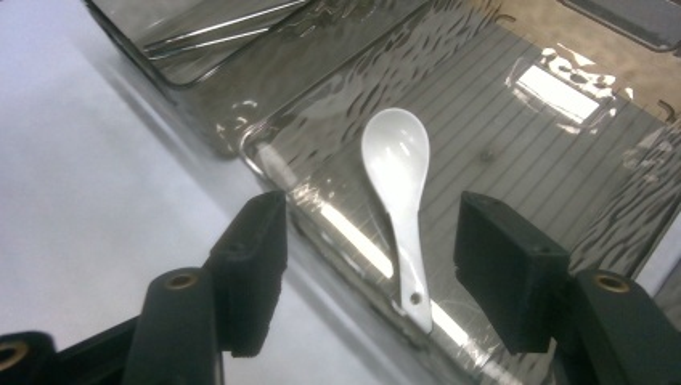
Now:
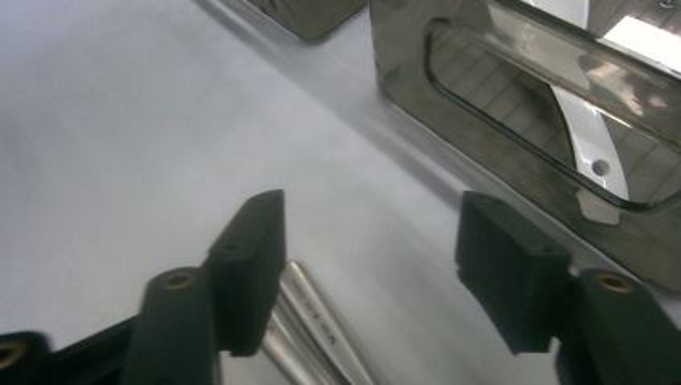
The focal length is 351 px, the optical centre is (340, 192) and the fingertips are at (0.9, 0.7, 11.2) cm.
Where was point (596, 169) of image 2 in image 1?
[413, 299]
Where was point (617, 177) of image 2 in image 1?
[425, 305]
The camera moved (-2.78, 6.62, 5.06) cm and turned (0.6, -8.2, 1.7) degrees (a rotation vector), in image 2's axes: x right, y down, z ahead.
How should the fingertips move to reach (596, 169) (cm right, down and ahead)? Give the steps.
In image 1: (413, 299)
Lens distortion: small
Without the rotation = (413, 299) rotated by (-0.6, 8.2, -1.7) degrees = (471, 305)
Parallax in y = 305 - 169 = 136 px
Pixels from centre = 305 - 192 = 113 px
Depth = (focal length * move down - pixels from centre * move ahead) / parallax = (351 * 6.62 - 113 * 5.06) / 136 = (2323.62 - 571.78) / 136 = 1751.84 / 136 = 12.9 cm
Right of the camera ≈ 9.6 cm
Down from the camera ≈ -0.9 cm
Offset = (right, down, depth) - fingertips = (9.6, -0.9, 12.9) - (0.9, 0.7, 11.2) = (8.7, -1.6, 1.7) cm
Between the fingers? no
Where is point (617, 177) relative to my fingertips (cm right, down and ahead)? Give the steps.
In image 1: (425, 305)
Lens distortion: small
Without the rotation = (425, 305) rotated by (-0.6, 8.2, -1.7) degrees = (485, 311)
Parallax in y = 311 - 177 = 134 px
Pixels from centre = 311 - 192 = 119 px
Depth = (focal length * move down - pixels from centre * move ahead) / parallax = (351 * 6.62 - 119 * 5.06) / 134 = (2323.62 - 602.14) / 134 = 1721.48 / 134 = 12.8 cm
Right of the camera ≈ 10.3 cm
Down from the camera ≈ -0.6 cm
Offset = (right, down, depth) - fingertips = (10.3, -0.6, 12.8) - (0.9, 0.7, 11.2) = (9.4, -1.3, 1.6) cm
Between the fingers? no
